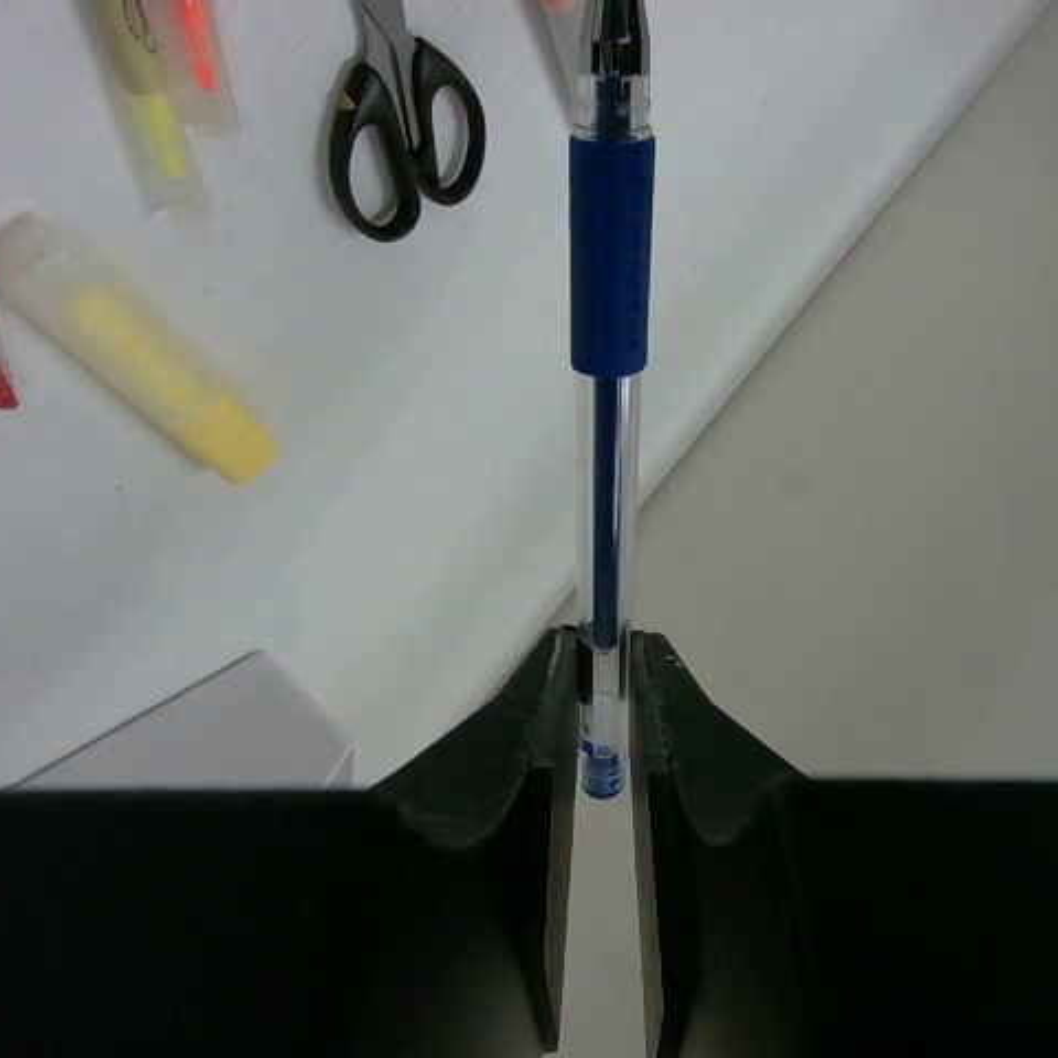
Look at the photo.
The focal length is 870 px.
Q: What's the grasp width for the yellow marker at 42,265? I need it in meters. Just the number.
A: 0.025
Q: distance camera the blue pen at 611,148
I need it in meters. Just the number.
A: 0.100
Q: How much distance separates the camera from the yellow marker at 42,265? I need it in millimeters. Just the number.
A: 235
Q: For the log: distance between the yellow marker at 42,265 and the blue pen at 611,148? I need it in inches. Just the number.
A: 8.1
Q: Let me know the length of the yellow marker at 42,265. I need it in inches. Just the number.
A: 4.5
